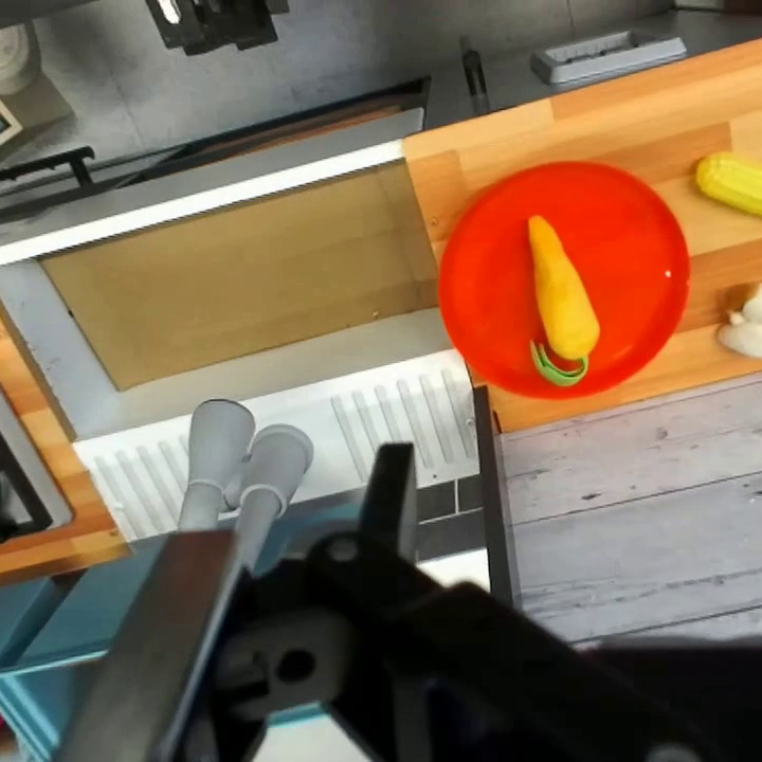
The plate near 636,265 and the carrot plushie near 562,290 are 6.6 cm apart.
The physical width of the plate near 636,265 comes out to 18.0 cm.
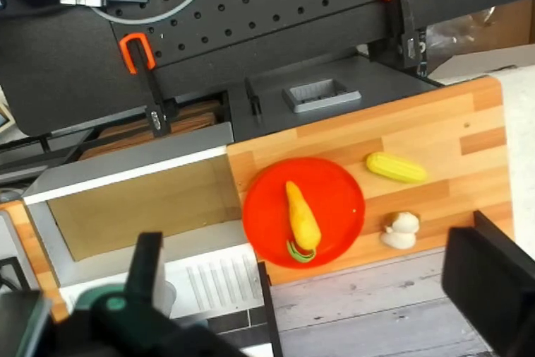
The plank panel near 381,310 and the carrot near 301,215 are 17.4 cm apart.
